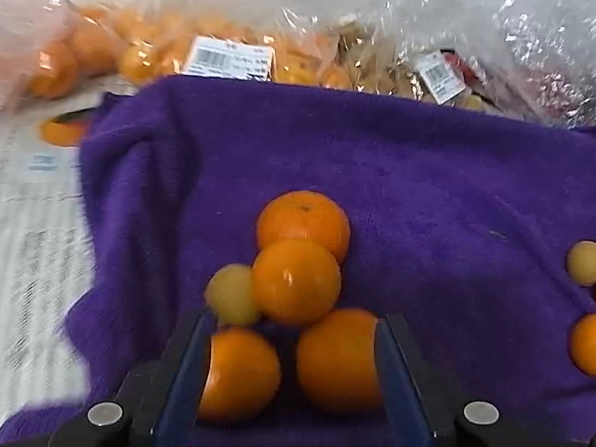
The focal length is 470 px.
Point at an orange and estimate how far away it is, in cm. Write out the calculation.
Pixel: (298, 277)
Edge pixels: (292, 238), (301, 325)
Apparent span = √((301 − 292)² + (325 − 238)²) = 87 px
Real span ≈ 3.3 cm
Depth = focal length × real span / apparent span = 470 × 3.3 / 87 = 17.8 cm
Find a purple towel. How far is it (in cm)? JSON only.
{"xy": [465, 209], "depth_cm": 27.0}
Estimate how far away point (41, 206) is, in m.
0.219
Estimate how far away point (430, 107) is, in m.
0.289
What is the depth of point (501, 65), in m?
0.339
